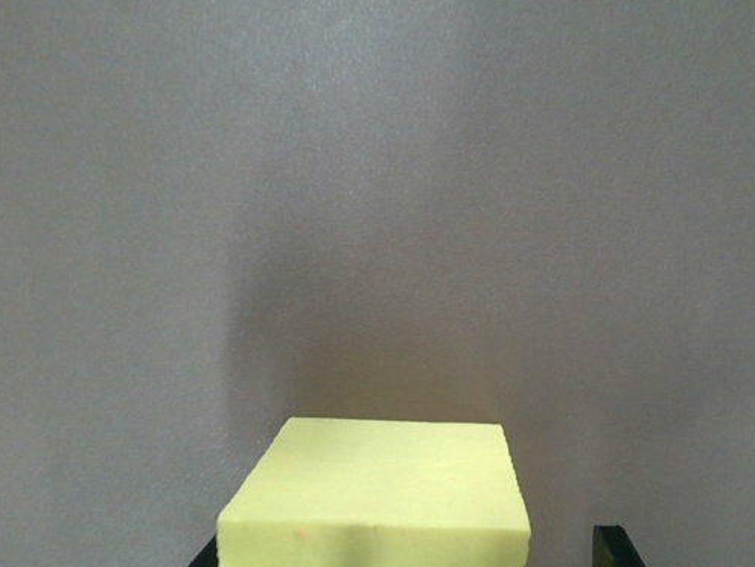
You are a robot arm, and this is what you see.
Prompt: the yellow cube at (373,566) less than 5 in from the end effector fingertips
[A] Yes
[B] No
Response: A

